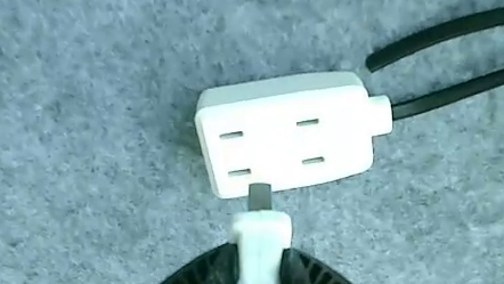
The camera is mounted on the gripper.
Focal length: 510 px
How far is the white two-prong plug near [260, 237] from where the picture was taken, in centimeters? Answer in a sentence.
Along the camera's viewing axis, the white two-prong plug near [260, 237] is 12.6 cm out.
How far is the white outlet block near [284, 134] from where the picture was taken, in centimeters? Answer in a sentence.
Along the camera's viewing axis, the white outlet block near [284, 134] is 14.7 cm out.
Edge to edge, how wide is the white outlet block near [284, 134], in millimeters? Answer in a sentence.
The span of the white outlet block near [284, 134] from edge to edge is 34 mm.
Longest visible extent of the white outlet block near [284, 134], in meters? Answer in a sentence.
The physical length of the white outlet block near [284, 134] comes to roughly 0.058 m.
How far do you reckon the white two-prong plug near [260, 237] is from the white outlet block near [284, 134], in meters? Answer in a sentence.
The distance separating the white two-prong plug near [260, 237] and the white outlet block near [284, 134] is roughly 0.035 m.
